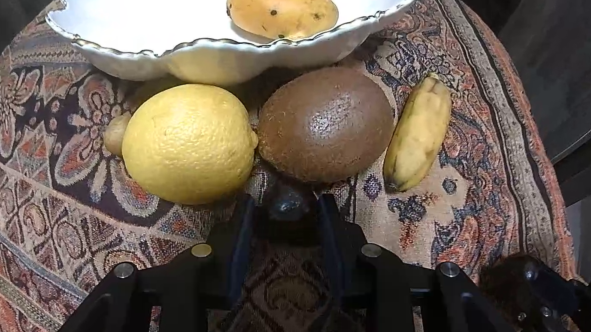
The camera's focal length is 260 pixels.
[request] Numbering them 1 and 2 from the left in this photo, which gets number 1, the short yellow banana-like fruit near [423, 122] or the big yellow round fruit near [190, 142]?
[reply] the big yellow round fruit
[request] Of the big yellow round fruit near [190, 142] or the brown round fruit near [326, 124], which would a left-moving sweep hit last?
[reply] the big yellow round fruit
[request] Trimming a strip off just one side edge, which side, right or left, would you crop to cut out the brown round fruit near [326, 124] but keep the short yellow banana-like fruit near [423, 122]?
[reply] left
